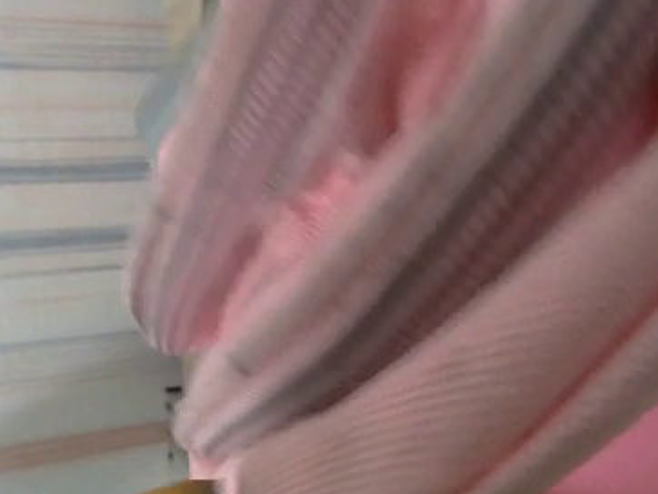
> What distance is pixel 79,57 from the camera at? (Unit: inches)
28.1 in
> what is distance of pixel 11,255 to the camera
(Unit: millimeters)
700 mm
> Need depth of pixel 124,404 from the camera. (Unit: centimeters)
77.5 cm
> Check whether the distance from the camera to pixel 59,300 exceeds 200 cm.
no
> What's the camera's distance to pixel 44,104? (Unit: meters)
0.702 m
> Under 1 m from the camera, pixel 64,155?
yes
